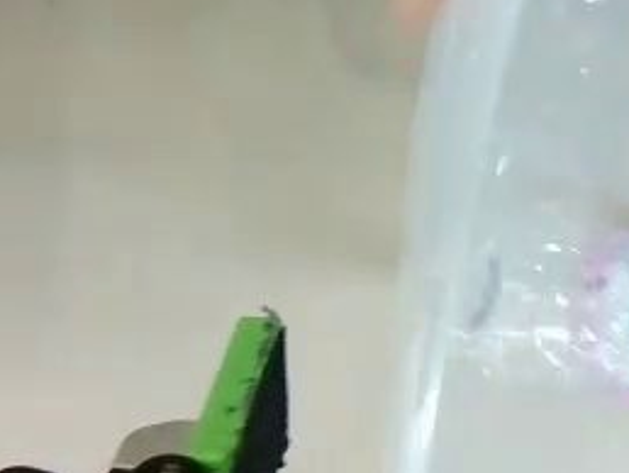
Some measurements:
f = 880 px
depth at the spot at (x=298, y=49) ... 314 mm
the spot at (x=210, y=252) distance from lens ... 357 mm
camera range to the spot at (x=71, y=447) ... 409 mm
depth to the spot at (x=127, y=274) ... 359 mm
